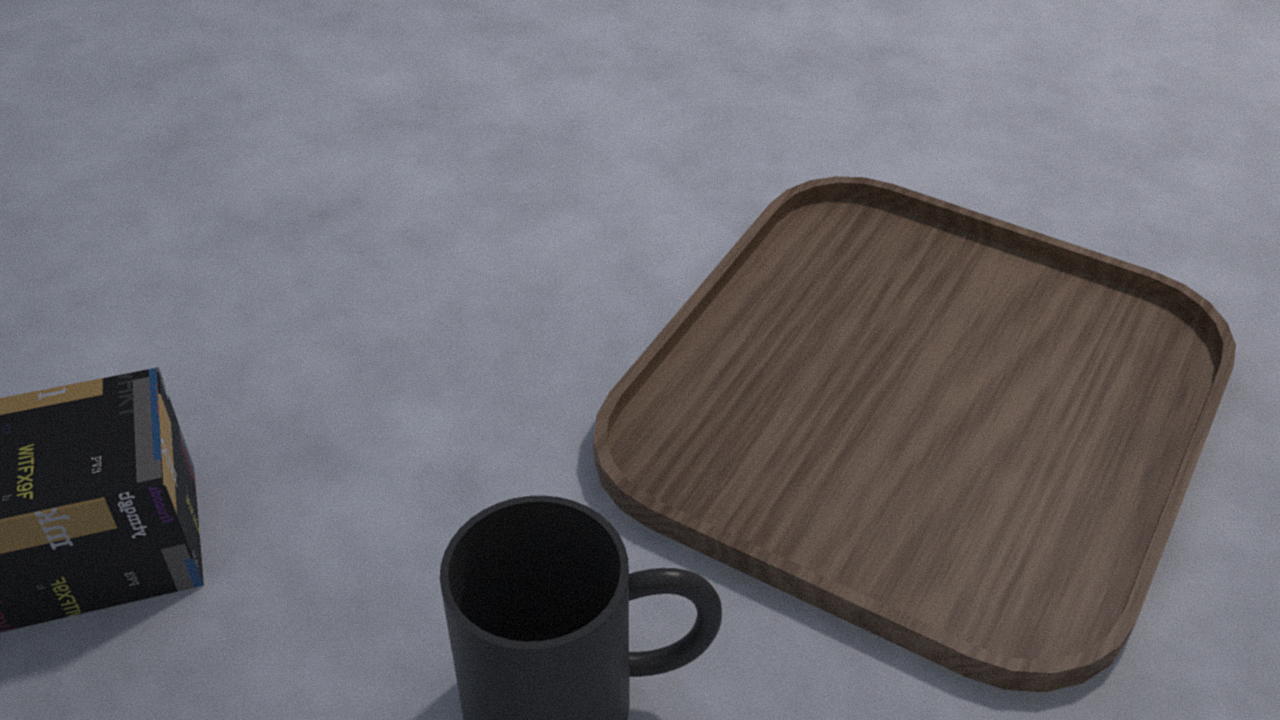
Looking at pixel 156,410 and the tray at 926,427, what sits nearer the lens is pixel 156,410.
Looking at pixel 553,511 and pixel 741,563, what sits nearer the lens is pixel 553,511.
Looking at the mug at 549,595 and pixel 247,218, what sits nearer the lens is the mug at 549,595.
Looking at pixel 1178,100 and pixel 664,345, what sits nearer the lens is pixel 664,345.
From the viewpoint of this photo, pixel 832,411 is 65.4 cm away.
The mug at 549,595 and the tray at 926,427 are 21.8 cm apart.
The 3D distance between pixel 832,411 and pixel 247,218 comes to 36.1 cm.
